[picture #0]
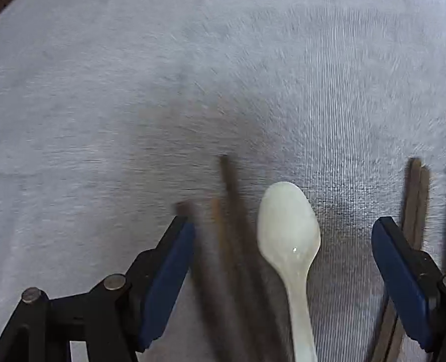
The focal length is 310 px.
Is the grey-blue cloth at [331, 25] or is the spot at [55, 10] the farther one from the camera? The spot at [55, 10]
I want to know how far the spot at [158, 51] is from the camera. Approx. 19.1 cm
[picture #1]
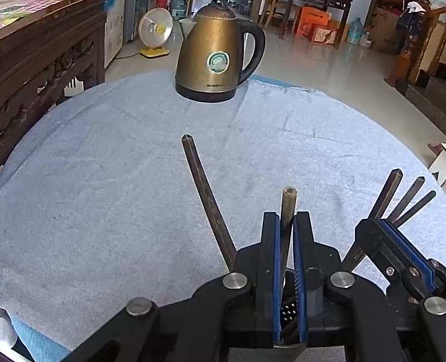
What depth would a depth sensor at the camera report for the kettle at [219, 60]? Approx. 65.7 cm
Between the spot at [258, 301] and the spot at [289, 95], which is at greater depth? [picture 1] The spot at [289, 95]
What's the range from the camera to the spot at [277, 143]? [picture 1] Approx. 61.5 cm
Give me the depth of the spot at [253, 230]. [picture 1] Approx. 43.4 cm
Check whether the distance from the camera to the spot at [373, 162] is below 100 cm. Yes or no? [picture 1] Yes
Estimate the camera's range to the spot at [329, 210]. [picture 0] Approx. 13.8 cm
